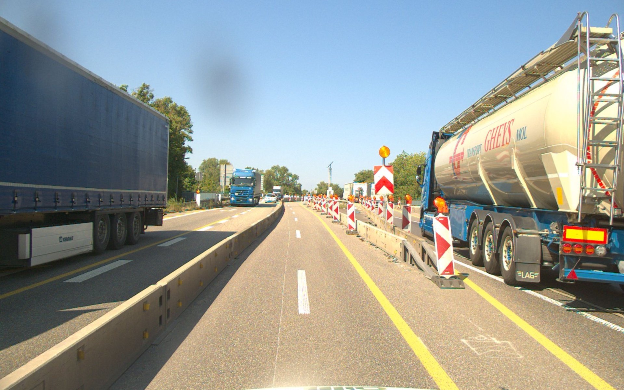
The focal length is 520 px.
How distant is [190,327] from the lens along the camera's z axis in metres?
6.09

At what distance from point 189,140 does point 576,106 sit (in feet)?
158

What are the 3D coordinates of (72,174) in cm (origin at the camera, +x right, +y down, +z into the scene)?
(-493, -33, 1058)

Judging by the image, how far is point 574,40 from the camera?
7597mm

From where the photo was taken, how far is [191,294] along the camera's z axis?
713 centimetres

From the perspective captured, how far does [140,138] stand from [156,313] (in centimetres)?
1079

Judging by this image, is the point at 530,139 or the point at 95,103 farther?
the point at 95,103

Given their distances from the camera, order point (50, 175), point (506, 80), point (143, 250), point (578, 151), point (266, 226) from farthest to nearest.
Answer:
1. point (266, 226)
2. point (143, 250)
3. point (506, 80)
4. point (50, 175)
5. point (578, 151)

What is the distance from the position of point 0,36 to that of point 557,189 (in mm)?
8918

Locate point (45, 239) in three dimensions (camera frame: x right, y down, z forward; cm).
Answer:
(-501, 83, 967)

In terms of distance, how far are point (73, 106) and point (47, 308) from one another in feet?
16.2

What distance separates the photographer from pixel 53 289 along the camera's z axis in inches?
325

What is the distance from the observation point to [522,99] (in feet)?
32.5

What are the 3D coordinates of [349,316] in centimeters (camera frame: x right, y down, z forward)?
(41, 151, 668)

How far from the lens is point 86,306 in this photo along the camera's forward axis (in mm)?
7074

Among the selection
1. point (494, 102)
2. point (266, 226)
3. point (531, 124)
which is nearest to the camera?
point (531, 124)

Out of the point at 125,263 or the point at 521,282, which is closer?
the point at 521,282

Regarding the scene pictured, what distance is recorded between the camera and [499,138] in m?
10.3

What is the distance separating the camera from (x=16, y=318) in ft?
21.0

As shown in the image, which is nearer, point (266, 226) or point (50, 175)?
point (50, 175)

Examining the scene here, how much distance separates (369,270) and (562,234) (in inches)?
170

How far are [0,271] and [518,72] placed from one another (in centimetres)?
940

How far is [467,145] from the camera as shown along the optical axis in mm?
13354
